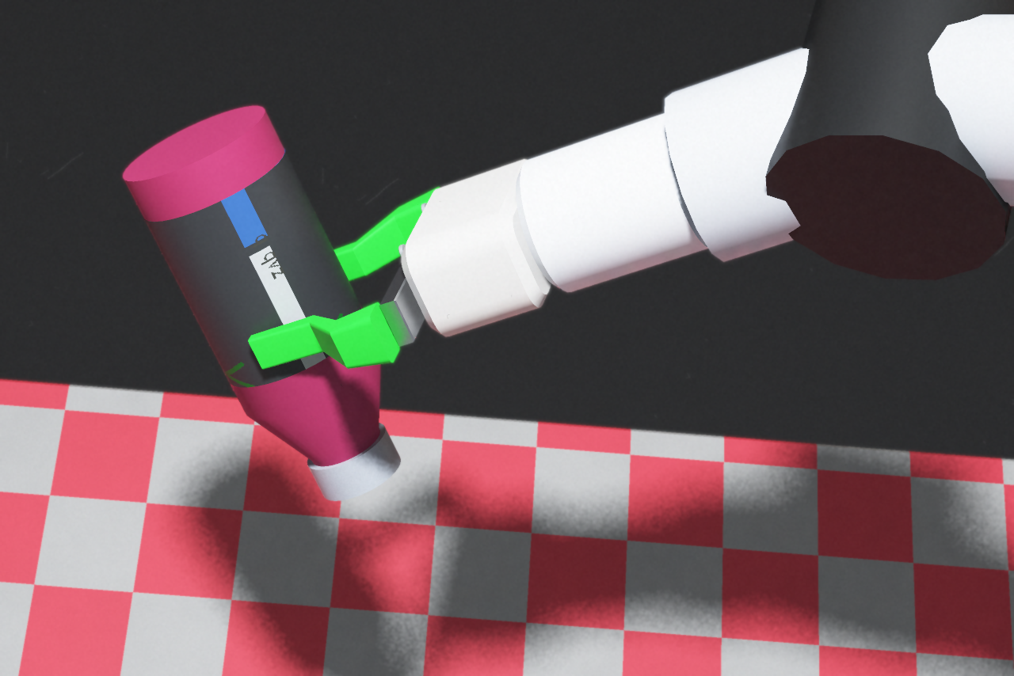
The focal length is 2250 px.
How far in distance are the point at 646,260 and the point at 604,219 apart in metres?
0.021

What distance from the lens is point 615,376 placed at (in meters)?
2.074

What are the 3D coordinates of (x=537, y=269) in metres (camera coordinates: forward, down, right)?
(0.715, -0.022, 0.010)

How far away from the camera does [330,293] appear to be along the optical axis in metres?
0.746

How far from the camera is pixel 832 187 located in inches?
26.35

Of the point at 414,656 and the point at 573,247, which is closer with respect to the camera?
the point at 573,247

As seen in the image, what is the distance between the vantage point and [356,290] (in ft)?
6.898

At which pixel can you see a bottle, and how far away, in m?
(262, 282), 0.732 m

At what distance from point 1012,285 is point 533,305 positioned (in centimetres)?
151.1

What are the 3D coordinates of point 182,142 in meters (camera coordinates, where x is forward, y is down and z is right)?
(0.747, -0.065, -0.108)

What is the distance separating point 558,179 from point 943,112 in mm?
127

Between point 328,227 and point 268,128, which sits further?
point 328,227

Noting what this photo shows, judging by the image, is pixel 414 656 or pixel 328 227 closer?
pixel 414 656

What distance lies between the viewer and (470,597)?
1016 millimetres

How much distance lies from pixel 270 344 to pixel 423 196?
8.9cm

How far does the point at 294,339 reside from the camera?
2.393 feet

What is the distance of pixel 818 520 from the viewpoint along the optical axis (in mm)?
1045

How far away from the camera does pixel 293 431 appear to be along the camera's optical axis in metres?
0.758
